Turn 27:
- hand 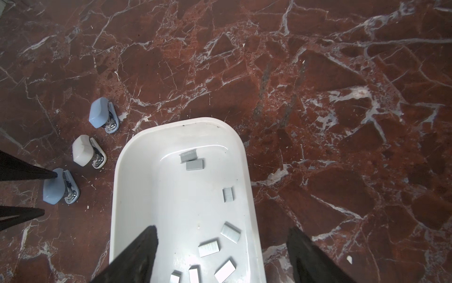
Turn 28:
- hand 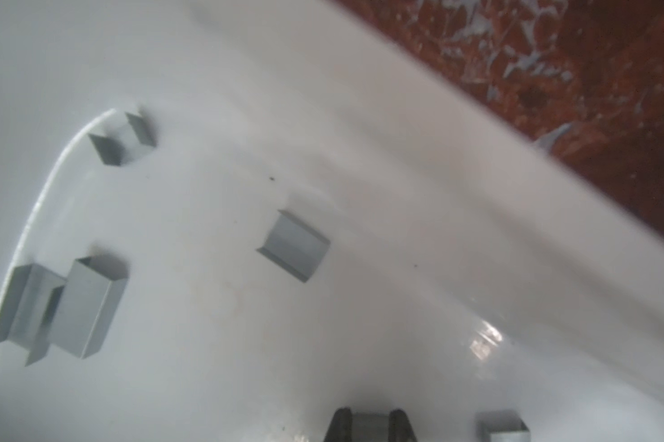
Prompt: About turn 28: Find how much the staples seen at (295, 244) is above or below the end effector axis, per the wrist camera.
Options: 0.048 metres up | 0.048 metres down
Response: 0.048 metres up

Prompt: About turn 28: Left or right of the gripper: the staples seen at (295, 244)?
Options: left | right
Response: left

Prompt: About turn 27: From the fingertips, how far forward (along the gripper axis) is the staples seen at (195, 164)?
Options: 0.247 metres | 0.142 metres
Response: 0.142 metres

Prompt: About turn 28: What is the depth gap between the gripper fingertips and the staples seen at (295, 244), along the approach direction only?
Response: 0.020 metres

